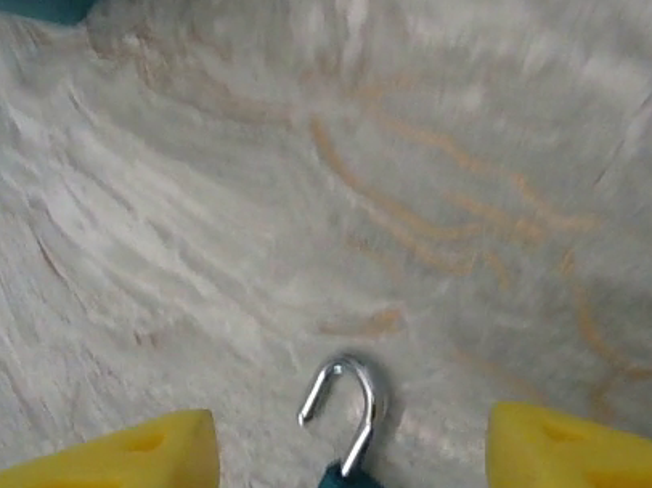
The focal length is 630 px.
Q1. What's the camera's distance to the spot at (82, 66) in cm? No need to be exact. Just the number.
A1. 21

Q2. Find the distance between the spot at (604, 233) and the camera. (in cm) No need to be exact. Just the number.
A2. 11

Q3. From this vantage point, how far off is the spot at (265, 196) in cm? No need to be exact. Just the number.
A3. 16

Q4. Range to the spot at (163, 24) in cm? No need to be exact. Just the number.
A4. 18

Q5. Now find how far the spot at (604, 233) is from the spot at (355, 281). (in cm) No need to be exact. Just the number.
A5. 6

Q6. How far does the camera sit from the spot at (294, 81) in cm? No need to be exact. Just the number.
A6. 15

